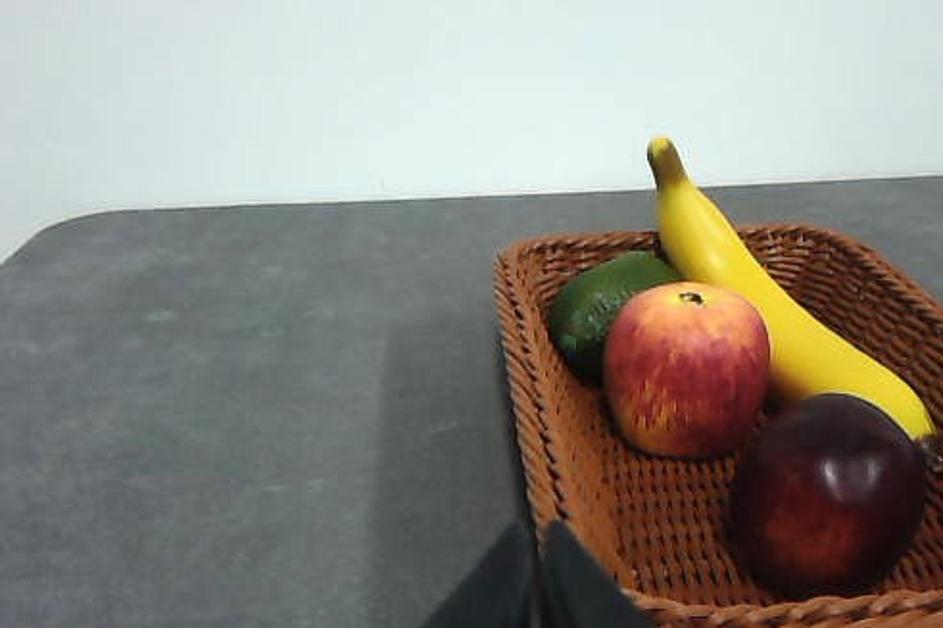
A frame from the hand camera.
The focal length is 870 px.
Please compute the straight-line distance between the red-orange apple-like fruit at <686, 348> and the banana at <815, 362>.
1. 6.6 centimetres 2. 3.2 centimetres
1. 6.6 centimetres
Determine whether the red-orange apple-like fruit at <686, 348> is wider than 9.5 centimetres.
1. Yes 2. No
2. No
